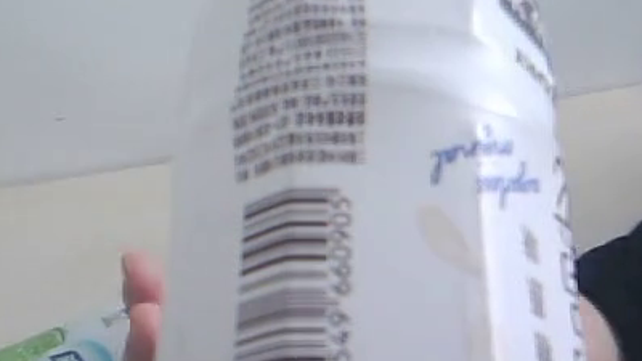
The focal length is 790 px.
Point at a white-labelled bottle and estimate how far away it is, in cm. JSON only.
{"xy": [374, 296], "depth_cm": 9.0}
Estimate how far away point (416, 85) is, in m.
0.10
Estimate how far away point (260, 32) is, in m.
0.11
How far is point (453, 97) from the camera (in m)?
0.10
